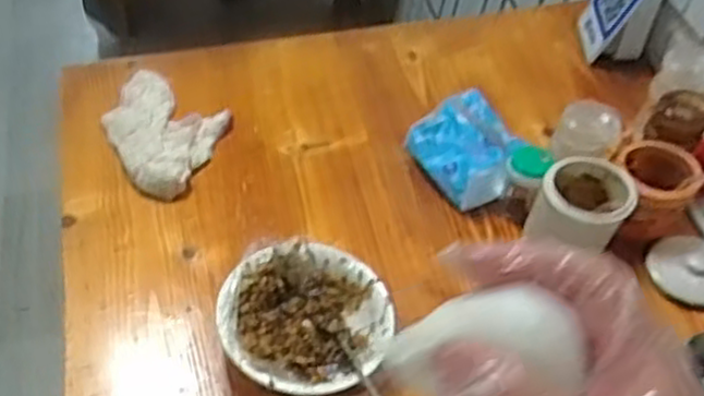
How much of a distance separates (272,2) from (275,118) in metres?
1.302

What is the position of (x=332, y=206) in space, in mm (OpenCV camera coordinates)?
(-28, 11, 927)

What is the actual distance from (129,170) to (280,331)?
29.2cm

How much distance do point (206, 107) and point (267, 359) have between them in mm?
410

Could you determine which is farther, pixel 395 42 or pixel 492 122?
pixel 395 42

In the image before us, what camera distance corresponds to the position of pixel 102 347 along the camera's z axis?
2.515 ft

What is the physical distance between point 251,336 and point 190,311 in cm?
9.6

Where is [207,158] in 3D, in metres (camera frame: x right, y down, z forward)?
(-0.183, -0.050, 0.945)

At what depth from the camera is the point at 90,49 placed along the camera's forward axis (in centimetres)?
206.6

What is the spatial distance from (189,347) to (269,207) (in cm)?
21.0

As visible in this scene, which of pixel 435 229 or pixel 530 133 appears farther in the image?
pixel 530 133

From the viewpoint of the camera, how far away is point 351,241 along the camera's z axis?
0.898m

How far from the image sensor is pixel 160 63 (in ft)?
3.419

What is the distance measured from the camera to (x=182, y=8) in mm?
2232

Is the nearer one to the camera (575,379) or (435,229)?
(575,379)

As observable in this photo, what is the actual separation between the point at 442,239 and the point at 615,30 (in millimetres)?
378

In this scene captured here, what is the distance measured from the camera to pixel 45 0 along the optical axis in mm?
2120

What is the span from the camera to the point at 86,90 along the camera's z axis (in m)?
0.992

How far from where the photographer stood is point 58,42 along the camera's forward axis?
2049mm

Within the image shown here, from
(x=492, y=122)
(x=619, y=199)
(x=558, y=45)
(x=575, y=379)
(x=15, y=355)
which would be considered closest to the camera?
(x=575, y=379)

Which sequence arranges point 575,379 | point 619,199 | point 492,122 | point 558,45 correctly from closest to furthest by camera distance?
1. point 575,379
2. point 619,199
3. point 492,122
4. point 558,45

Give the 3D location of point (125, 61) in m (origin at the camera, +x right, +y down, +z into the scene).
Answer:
(-0.317, -0.192, 1.043)

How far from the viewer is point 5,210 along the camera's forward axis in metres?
1.675
